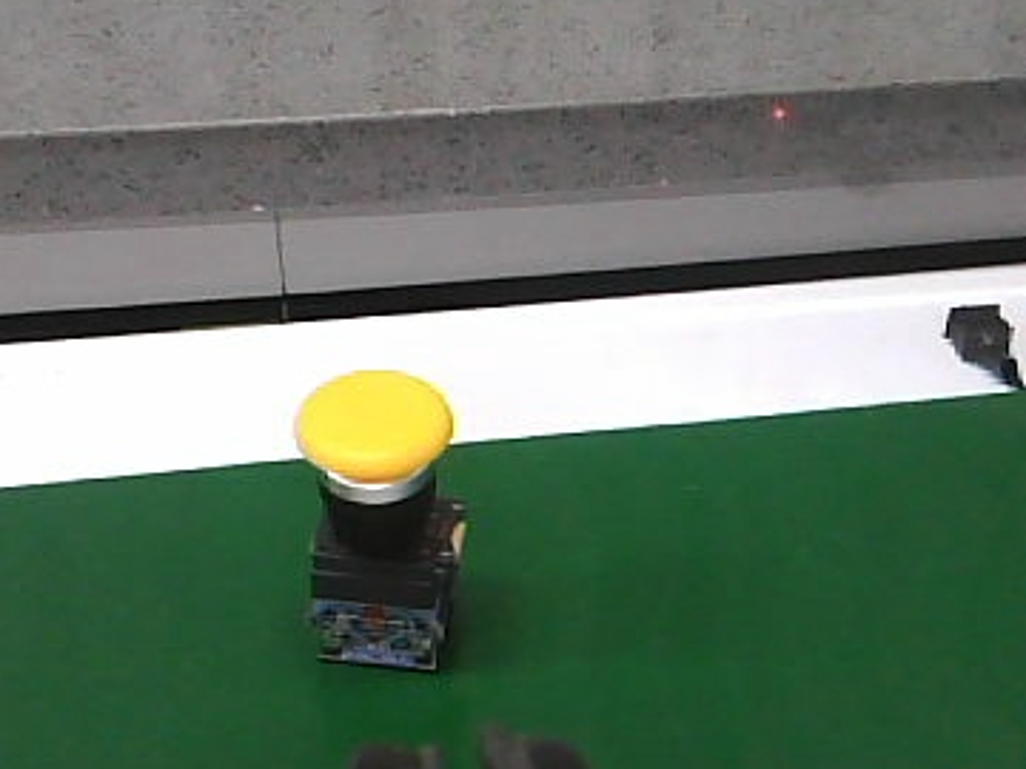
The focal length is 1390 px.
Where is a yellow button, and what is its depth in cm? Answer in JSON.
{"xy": [374, 425], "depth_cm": 31.8}
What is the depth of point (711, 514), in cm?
41.4
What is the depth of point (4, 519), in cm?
41.6
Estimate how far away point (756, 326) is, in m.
0.61
